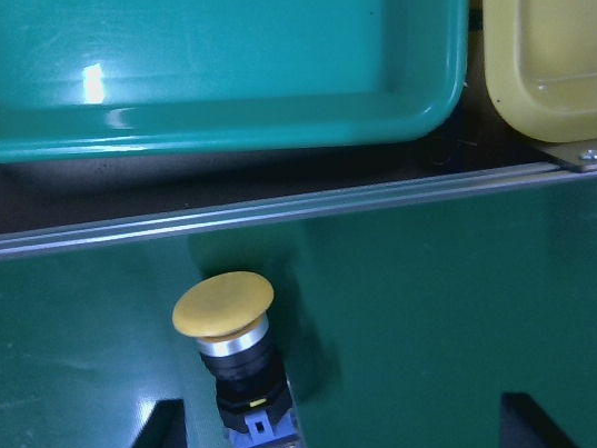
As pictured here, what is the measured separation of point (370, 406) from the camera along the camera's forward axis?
0.759ft

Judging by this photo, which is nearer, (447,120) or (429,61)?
(429,61)

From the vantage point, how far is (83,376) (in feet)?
0.767

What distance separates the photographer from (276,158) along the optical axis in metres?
0.264

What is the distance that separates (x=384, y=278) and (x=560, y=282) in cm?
7.2

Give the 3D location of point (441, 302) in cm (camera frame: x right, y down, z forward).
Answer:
(6.0, 3.3, 21.3)

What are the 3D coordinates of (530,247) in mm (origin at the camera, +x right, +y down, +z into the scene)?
(92, 9, 203)

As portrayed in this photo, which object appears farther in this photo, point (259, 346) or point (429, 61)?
point (429, 61)

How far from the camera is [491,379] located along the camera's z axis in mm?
223

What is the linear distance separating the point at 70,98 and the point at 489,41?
19.8 cm

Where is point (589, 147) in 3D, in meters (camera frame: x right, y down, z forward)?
(0.121, -0.032, 0.212)

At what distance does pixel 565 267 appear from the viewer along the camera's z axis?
20.5cm

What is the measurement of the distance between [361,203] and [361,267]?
0.028 m

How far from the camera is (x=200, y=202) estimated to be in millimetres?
274

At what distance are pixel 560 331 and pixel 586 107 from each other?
99 mm

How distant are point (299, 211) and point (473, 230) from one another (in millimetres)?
69

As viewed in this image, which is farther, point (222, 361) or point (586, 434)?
point (586, 434)

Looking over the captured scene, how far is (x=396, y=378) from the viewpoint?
0.226m

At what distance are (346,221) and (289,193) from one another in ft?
0.237

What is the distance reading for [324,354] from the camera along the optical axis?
22.4 centimetres

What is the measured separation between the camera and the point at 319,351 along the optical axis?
224 millimetres

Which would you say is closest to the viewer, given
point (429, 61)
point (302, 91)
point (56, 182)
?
point (429, 61)

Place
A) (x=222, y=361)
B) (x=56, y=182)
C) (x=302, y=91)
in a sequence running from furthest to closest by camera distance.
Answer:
(x=56, y=182) → (x=302, y=91) → (x=222, y=361)
